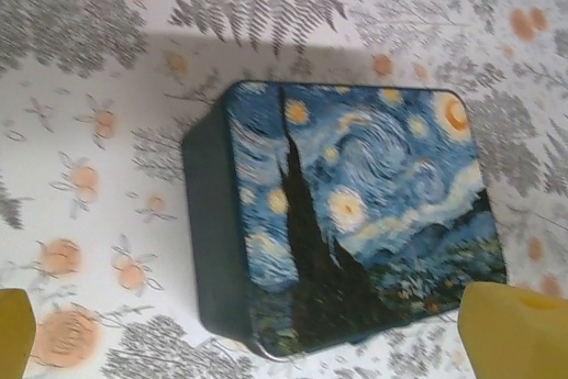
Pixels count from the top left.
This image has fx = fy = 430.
[request] Before I pick it up, is the box at pixel (349, 214) wider than 20 centimeters?
[reply] no
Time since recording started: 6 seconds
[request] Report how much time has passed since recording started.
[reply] 6 seconds have passed since recording started.
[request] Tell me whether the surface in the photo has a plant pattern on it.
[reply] Yes, the surface is printed with plants.
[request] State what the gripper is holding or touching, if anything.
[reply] The gripper isn't holding anything; its yellow fingers are open.
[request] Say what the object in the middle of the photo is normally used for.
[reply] It is normally used for storing small items.
